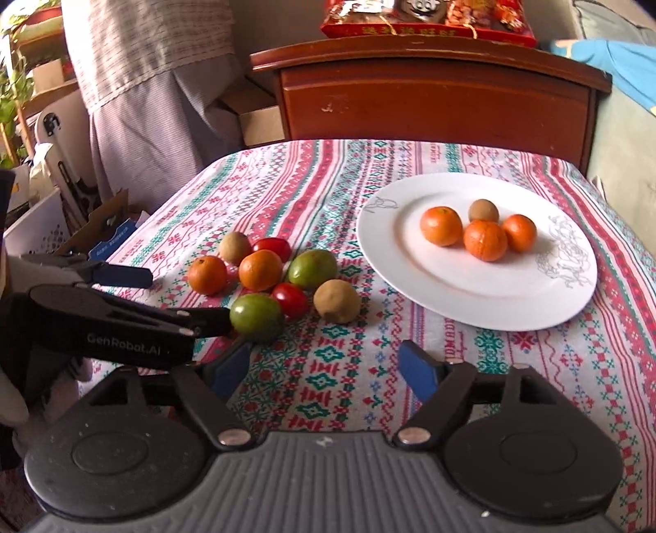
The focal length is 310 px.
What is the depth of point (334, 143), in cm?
38.0
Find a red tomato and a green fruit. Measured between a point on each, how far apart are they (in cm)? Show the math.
Red tomato: pixel (294, 304), depth ≈ 18.9 cm
Green fruit: pixel (313, 267), depth ≈ 20.0 cm
Difference across the image ≈ 2.6 cm
Depth difference = 20.0 - 18.9 = 1.1 cm
Straight-line distance = √(difference across the image² + depth difference²) = √(2.6² + 1.1²) = 2.8 cm
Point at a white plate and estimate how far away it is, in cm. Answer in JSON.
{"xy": [536, 289], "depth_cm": 17.4}
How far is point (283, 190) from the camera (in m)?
0.34
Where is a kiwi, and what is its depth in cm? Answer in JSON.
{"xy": [481, 210], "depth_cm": 21.7}
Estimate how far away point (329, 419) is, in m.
0.14
